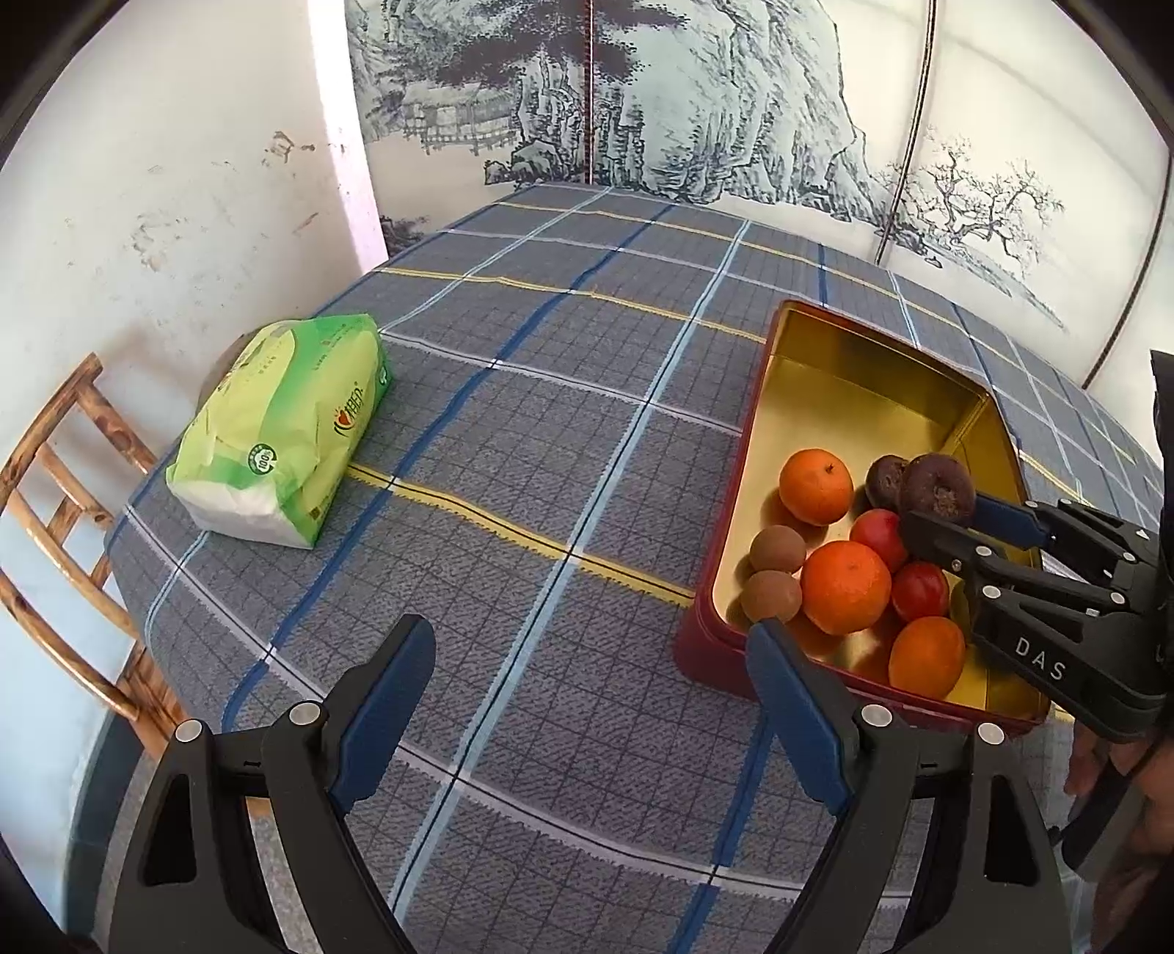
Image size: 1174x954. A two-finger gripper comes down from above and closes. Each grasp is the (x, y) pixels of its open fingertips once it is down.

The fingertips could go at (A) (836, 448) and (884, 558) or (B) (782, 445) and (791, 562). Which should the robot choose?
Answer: B

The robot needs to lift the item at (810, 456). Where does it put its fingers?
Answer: [[787, 448], [829, 564]]

